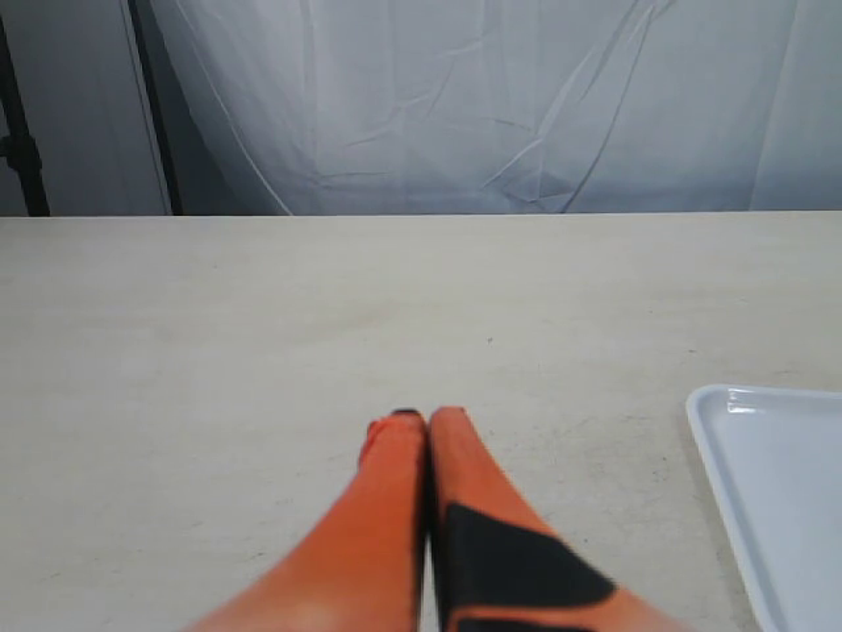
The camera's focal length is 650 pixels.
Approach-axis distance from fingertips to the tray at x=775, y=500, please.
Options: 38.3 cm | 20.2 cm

20.2 cm

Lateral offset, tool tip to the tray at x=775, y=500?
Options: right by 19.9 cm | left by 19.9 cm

right by 19.9 cm

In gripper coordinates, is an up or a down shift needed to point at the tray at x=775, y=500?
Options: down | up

down

